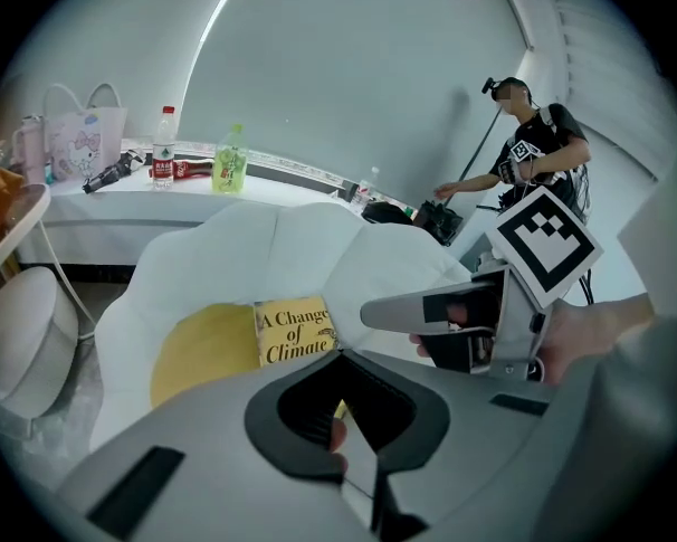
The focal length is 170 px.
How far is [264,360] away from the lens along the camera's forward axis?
0.27m

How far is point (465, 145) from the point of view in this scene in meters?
0.89

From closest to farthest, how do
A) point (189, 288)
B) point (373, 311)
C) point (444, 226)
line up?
point (373, 311)
point (189, 288)
point (444, 226)

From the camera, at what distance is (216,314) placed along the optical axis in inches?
12.01

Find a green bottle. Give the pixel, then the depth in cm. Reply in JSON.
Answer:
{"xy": [231, 161], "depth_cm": 38.3}

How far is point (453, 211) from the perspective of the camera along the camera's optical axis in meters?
1.19

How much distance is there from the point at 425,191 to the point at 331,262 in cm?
102.8

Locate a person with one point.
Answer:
(535, 145)

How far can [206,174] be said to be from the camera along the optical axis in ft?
1.56

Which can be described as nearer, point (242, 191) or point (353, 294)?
point (353, 294)

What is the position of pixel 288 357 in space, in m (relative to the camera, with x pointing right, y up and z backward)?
(-0.092, -0.160, -0.287)

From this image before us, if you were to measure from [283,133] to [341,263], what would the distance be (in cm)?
54.9

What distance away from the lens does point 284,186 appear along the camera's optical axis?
0.70m

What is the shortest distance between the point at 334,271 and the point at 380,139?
71.5 cm

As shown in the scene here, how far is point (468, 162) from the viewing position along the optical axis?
3.338 ft

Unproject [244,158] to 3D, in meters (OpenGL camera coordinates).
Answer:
(-0.275, 0.331, -0.402)

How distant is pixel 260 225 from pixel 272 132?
0.40 metres

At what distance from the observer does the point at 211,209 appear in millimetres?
424

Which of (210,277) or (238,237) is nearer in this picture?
(210,277)
